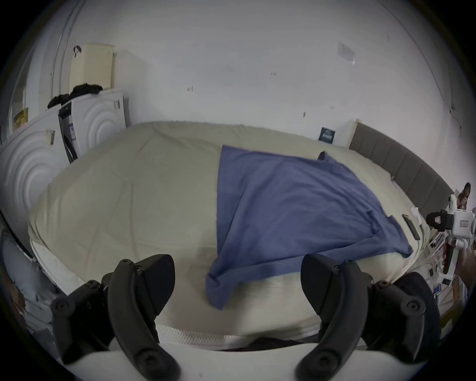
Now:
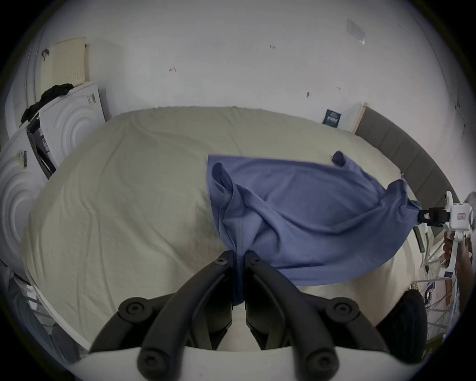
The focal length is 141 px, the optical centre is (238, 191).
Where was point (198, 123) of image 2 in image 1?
[212, 133]
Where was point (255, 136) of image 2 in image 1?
[256, 144]
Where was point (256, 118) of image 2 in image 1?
[259, 133]
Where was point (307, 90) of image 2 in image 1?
[303, 110]
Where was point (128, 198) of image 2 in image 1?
[160, 171]
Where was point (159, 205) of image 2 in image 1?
[185, 175]
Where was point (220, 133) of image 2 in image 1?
[230, 140]
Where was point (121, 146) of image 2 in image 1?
[149, 143]
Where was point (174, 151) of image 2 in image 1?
[195, 148]
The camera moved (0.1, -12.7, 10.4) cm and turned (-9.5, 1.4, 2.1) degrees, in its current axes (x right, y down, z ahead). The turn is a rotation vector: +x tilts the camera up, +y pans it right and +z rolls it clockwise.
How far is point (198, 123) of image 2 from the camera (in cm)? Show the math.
In image 1: (212, 133)
Lens distortion: too large to triangulate
Estimated depth ≈ 55.1 cm
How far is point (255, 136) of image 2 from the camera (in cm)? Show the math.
In image 1: (256, 144)
Lens distortion: small
Corrected for the turn = (256, 144) rotated by (9.5, -1.4, -2.1) degrees = (251, 116)
Disparity in y = 116 - 136 = -20 px
Pixels from centre = 116 - 191 = -75 px
Depth = (focal length * move down - pixels from centre * move ahead) / disparity = (141 * (-12.7) - (-75) * 10.4) / (-20) = (-1790.7 - (-780)) / (-20) = -1010.7 / (-20) = 50.5 cm
